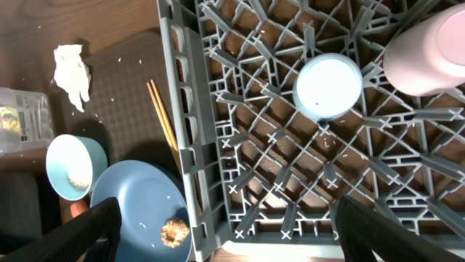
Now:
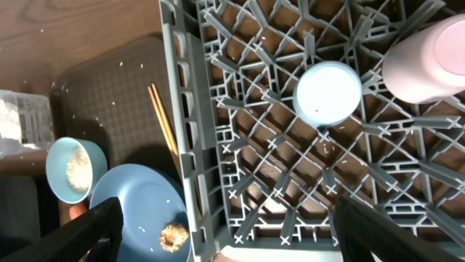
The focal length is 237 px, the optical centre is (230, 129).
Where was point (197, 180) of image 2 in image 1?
[197, 175]
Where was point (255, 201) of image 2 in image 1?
[255, 196]
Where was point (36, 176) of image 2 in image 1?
[37, 173]
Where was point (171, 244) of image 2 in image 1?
[172, 239]
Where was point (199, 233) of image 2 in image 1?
[200, 229]
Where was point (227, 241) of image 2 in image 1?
[228, 236]
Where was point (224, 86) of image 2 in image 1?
[224, 80]
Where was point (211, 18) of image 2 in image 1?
[209, 12]
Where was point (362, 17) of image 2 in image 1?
[362, 8]
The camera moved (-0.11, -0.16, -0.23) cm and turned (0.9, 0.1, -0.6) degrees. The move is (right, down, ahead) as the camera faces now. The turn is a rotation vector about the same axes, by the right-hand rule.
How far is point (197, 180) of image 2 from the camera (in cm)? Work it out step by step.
In image 1: (197, 175)
Lens distortion: small
Without the rotation = (197, 175) rotated by (-0.9, -0.1, 0.6) degrees = (196, 179)
Disparity in x = 196 - 197 = -1 px, too small to triangulate
Depth: about 31.3 cm
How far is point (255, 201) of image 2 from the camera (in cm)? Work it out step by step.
In image 1: (255, 196)
Lens distortion: small
Without the rotation = (255, 196) rotated by (-0.9, -0.1, 0.6) degrees = (254, 200)
Disparity in x = 254 - 255 = -1 px, too small to triangulate
Depth: about 35.7 cm
